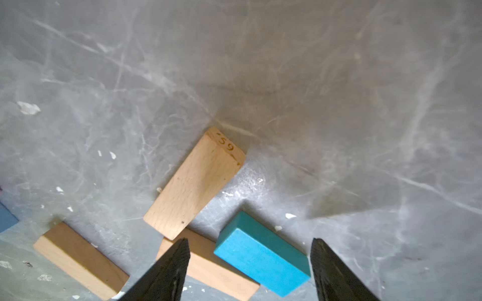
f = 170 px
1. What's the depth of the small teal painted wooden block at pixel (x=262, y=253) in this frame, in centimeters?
10.8
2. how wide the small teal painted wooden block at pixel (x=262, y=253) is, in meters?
0.033
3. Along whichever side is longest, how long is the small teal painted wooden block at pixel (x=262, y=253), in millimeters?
63
